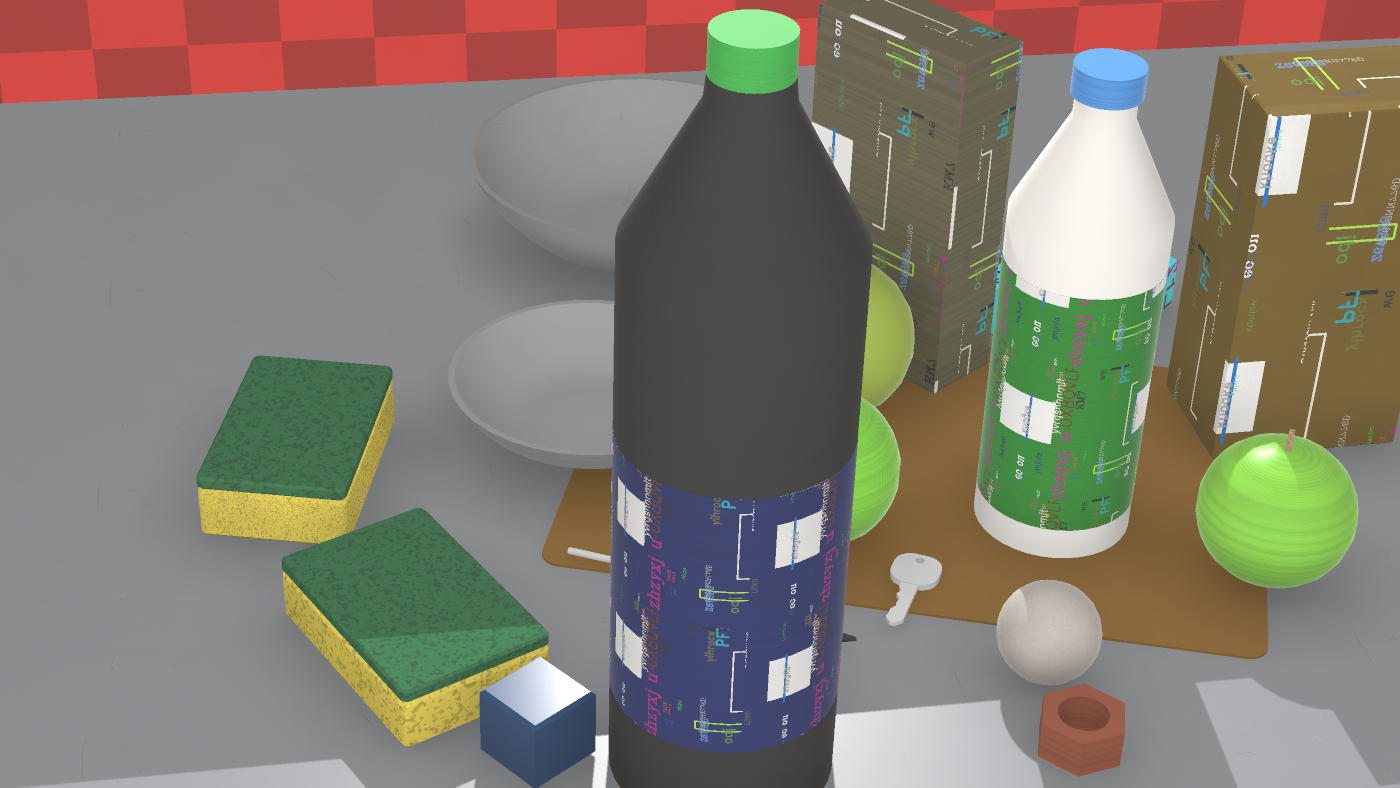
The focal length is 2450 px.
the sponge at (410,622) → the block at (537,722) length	82 mm
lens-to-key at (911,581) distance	1053 mm
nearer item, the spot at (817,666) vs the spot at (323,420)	the spot at (817,666)
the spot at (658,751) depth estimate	915 mm
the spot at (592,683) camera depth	997 mm
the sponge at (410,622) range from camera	979 mm
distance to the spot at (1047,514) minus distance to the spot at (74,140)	-312 mm
